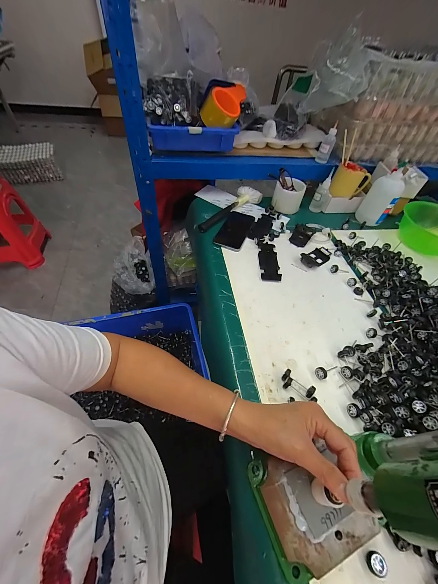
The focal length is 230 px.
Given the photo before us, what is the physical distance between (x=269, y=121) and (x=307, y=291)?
23.06 inches

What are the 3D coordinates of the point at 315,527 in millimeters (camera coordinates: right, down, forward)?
(108, 262, 252)

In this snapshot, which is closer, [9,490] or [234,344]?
[9,490]

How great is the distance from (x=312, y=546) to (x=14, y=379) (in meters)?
0.34

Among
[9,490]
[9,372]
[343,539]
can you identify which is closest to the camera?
[9,490]

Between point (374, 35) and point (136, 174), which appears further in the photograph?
point (374, 35)

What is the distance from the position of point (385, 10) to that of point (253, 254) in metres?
0.93

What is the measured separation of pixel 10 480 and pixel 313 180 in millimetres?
923

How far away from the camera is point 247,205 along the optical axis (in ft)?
2.40

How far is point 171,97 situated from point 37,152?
2277mm

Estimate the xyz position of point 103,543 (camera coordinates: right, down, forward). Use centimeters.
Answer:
(-10.9, 23.9, 21.6)

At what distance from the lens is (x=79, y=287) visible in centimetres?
148.0

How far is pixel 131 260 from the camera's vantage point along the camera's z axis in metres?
1.28

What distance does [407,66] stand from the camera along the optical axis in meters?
0.60

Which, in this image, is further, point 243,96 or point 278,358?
point 243,96

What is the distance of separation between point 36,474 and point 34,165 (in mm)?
2782

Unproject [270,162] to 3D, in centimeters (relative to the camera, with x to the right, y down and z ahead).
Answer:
(16.0, -39.7, 71.3)

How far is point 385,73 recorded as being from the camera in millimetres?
601

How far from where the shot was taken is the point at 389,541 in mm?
274

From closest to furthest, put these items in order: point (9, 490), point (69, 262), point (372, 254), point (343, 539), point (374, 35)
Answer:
point (9, 490), point (343, 539), point (372, 254), point (374, 35), point (69, 262)

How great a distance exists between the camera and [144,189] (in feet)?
2.27

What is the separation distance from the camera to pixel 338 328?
46.7cm

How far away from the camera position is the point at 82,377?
270mm
